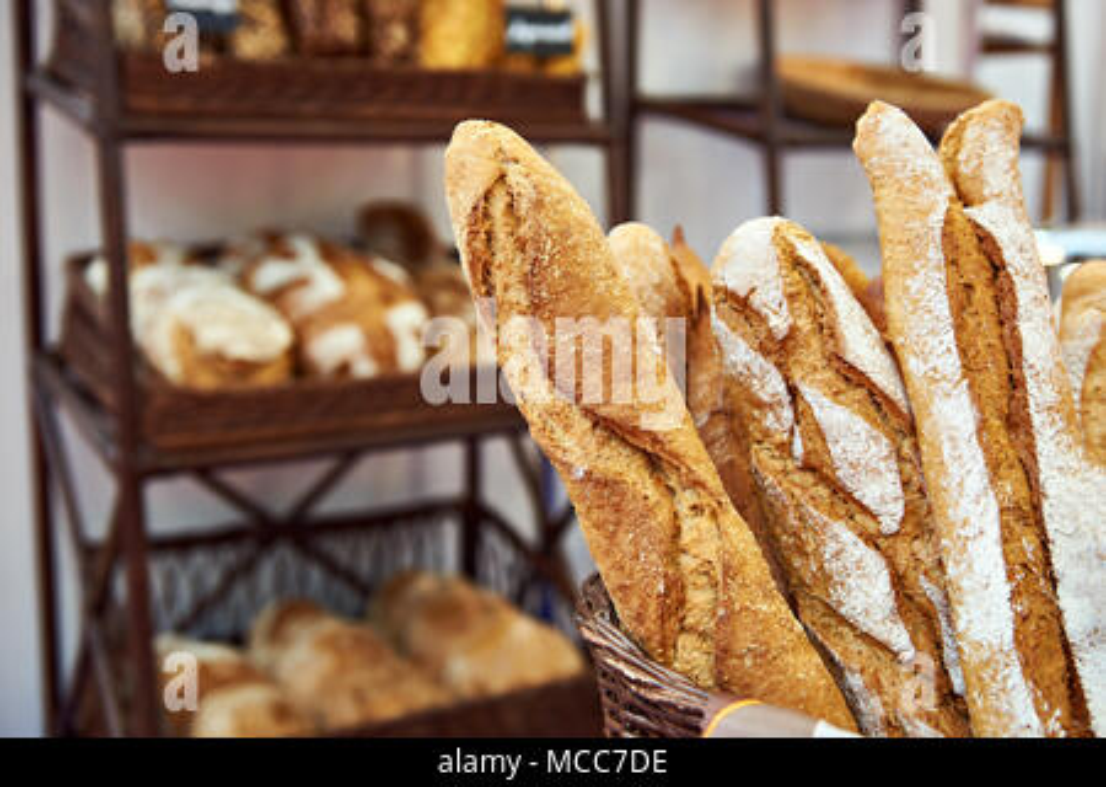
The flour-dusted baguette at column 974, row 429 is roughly 3.1 in across.
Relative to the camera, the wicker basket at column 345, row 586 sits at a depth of 76.5 in.
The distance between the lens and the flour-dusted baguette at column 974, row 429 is 38.1 in.
